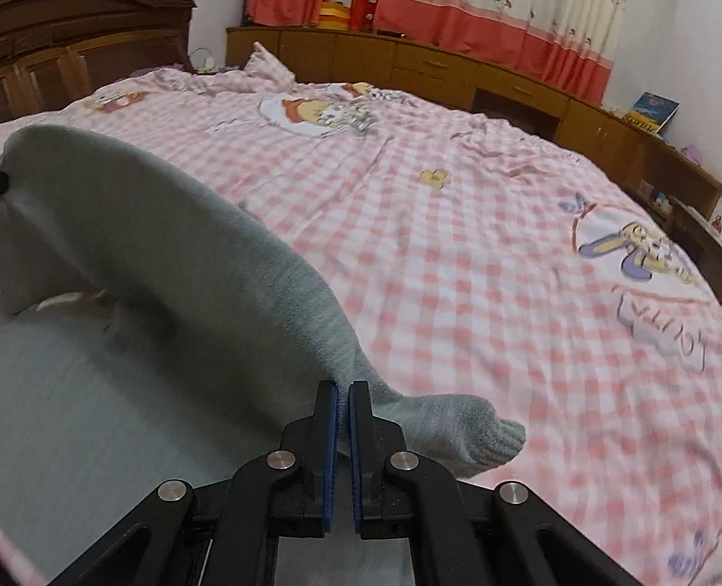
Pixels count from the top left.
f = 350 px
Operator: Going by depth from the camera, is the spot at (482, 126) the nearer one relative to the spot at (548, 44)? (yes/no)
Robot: yes
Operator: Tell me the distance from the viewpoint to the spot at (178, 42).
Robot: around 52.3 inches
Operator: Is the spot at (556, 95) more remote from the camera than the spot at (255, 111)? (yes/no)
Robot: yes
